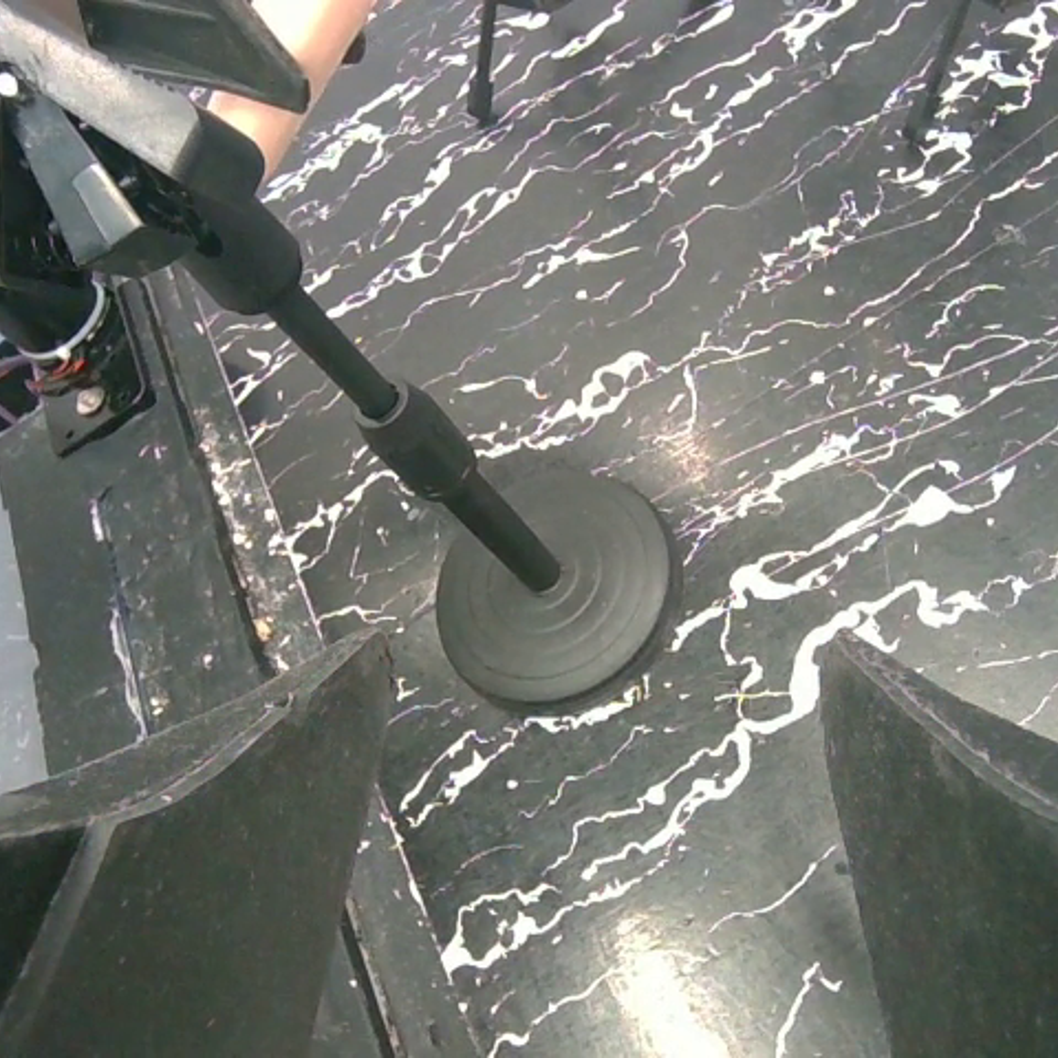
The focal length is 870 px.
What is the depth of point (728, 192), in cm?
45.0
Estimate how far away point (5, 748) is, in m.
0.437
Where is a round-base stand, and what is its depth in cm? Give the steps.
Pixel: (560, 649)
Edge pixels: (471, 684), (650, 505)
Size in the image = √((650 - 471)² + (684 - 505)²) = 253 px
Actual size ≈ 10.8 cm
Depth = focal length · actual size / size in the image = 870 · 10.8 / 253 = 37.1 cm
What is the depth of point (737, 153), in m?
0.460
